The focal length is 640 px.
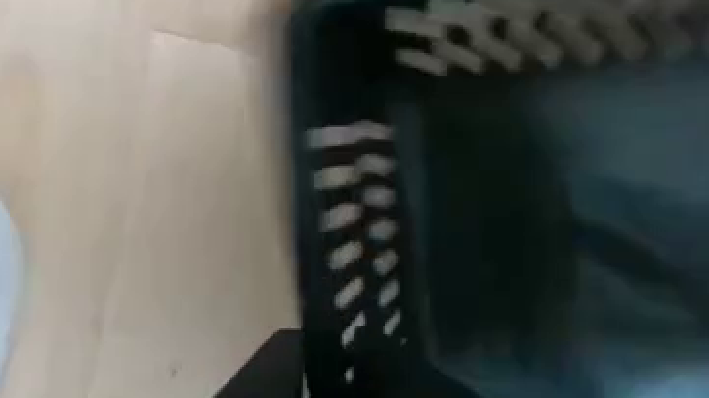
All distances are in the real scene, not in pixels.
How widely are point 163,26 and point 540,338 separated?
10.6 cm

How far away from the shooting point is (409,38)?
12.2 cm

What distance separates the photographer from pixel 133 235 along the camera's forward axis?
0.137 meters

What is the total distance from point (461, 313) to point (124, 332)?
0.076 meters

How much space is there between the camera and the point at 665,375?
0.145 metres

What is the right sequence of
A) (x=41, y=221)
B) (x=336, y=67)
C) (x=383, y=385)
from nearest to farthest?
1. (x=383, y=385)
2. (x=336, y=67)
3. (x=41, y=221)

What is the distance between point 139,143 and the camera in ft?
0.446

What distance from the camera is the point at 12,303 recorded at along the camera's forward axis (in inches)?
5.26

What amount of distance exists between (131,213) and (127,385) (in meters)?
0.040

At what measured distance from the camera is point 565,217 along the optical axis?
0.140 m

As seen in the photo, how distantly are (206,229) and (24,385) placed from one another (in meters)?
0.056

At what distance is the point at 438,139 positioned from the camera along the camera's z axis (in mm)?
134

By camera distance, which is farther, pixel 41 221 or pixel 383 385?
pixel 41 221

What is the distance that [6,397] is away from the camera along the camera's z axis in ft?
0.441

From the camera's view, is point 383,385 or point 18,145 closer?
point 383,385

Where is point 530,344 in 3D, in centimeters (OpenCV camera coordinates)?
(3.7, 3.2, 14.1)

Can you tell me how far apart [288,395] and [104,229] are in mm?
79

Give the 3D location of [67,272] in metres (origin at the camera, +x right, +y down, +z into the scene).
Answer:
(-0.065, 0.016, 0.135)

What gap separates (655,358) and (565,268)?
2.9 cm

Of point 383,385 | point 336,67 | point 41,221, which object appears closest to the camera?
point 383,385

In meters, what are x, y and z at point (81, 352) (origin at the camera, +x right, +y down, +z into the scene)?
(-0.063, 0.035, 0.136)

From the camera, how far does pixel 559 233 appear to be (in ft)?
0.459

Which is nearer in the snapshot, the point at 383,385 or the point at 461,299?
the point at 383,385
